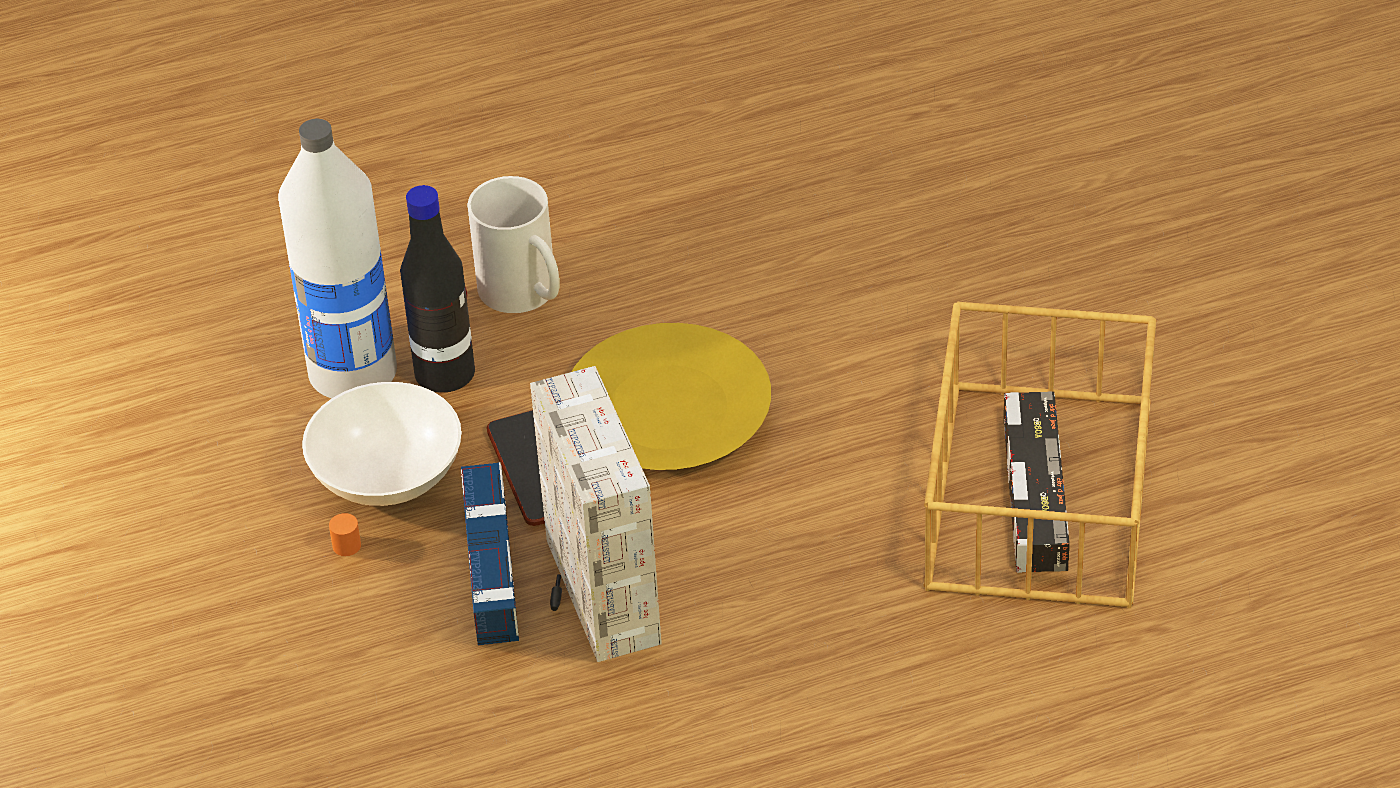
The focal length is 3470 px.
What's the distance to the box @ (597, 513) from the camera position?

It's about 9.9 ft away.

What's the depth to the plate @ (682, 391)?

About 11.1 ft from the camera.

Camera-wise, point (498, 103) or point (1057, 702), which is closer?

Point (1057, 702), by the look of it.

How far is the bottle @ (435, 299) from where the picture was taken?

10.8 ft.

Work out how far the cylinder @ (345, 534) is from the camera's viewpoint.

The cylinder @ (345, 534) sits about 10.6 ft away.

